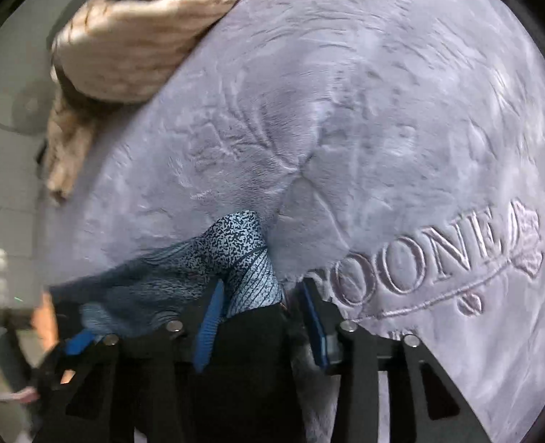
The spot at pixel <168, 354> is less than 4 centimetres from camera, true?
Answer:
No
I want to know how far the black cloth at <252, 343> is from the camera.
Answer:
Somewhere near 9.4 centimetres.
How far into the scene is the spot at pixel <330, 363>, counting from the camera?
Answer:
6.2 centimetres, roughly.
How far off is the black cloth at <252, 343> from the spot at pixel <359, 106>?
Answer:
I get 12.9 centimetres.
